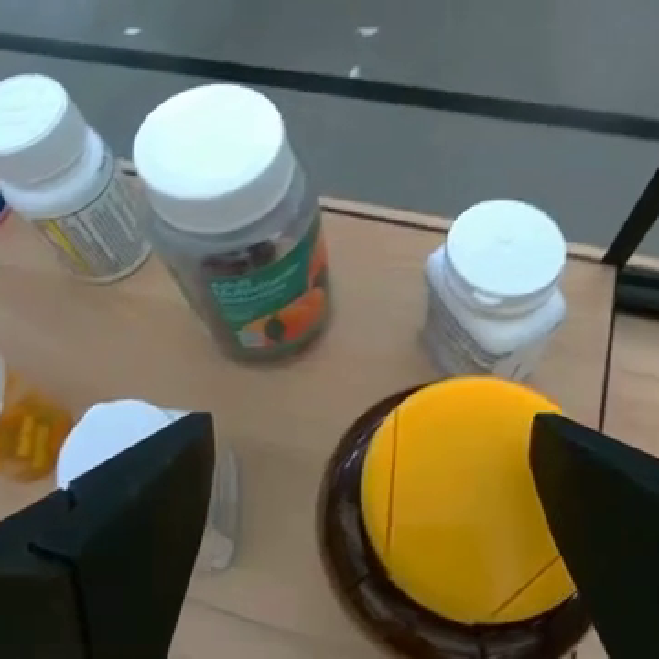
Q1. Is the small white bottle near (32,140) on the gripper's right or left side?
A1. I'm going with left.

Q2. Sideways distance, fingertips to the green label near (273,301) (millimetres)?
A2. I'd say 29 millimetres to the left.

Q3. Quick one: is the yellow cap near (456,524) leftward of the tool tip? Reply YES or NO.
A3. NO

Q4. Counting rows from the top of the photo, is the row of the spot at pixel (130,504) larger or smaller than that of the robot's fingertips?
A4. The row number is larger for the spot at pixel (130,504).

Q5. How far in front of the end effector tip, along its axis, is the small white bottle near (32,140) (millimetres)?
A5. 149 millimetres more.

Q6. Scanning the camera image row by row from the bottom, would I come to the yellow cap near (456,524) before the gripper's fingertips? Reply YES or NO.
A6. YES.

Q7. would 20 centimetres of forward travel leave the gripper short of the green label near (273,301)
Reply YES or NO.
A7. NO

